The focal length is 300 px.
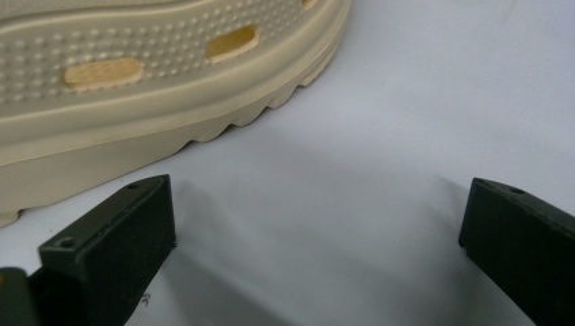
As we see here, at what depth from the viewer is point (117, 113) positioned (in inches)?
4.40

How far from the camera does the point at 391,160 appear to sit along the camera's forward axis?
0.14 m

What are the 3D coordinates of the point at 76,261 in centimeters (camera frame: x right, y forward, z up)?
(-3.9, 5.5, -1.8)

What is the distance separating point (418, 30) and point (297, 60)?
8.6 cm

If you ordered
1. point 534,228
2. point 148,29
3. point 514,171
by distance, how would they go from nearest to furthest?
point 534,228 → point 148,29 → point 514,171

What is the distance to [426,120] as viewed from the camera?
0.481 feet

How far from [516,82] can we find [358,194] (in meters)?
0.11

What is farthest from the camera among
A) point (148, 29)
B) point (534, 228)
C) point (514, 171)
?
point (514, 171)

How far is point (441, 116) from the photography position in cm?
14.7

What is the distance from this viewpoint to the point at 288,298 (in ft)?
0.38

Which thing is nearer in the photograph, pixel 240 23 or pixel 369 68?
pixel 240 23

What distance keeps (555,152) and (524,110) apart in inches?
0.97

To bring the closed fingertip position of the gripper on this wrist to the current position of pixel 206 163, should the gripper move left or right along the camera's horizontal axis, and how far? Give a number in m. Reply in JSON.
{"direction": "left", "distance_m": 0.048}

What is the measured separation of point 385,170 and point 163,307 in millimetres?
110

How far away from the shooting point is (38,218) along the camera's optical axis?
0.14 metres

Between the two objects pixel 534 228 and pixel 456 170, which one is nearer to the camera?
pixel 534 228

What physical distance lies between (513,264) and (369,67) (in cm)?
12.0

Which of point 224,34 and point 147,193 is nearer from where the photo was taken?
point 147,193

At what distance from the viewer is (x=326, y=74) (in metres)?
0.16

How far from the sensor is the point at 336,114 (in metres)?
0.15

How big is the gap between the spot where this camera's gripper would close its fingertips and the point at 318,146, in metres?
0.04

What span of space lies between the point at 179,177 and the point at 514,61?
187 mm

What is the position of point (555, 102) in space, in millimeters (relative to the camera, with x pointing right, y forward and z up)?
(135, 147, 30)

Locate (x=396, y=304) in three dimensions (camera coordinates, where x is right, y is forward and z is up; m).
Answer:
(0.042, 0.112, -0.054)

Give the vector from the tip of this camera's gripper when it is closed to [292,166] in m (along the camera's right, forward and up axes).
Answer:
(-0.006, 0.027, 0.005)

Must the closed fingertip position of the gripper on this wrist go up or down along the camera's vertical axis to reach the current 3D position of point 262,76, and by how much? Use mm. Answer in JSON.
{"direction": "up", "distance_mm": 45}

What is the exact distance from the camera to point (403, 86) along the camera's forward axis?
157 millimetres
